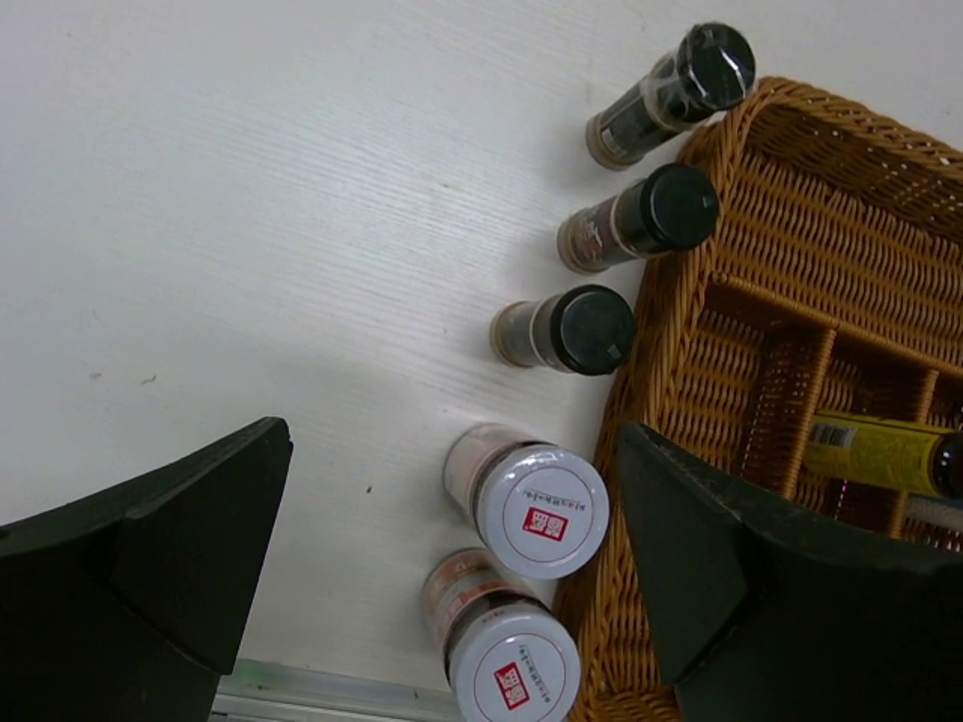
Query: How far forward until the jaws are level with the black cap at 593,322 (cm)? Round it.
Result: 10
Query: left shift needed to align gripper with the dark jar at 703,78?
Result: nope
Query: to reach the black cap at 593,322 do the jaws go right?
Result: yep
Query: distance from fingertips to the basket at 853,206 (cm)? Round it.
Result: 40
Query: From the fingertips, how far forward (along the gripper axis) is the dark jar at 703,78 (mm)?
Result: 191
